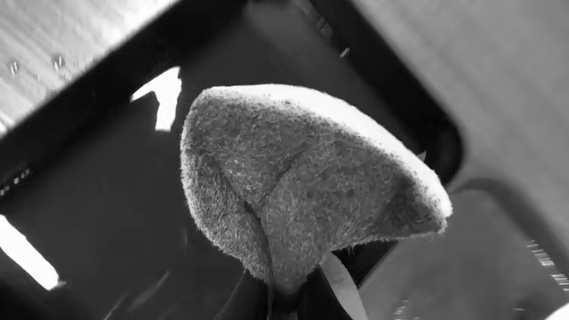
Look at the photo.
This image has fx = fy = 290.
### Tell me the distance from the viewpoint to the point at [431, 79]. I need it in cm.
22.5 centimeters.

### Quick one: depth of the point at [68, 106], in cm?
15.0 centimeters.

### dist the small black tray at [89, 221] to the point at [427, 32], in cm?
27.5 centimeters.

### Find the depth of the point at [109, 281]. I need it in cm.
17.5 centimeters.

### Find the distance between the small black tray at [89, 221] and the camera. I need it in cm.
17.4 centimeters.

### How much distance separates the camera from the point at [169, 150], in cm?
18.4 centimeters.

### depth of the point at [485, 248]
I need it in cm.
22.6 centimeters.

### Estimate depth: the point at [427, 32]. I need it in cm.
22.6 centimeters.

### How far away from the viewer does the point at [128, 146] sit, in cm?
18.0 centimeters.

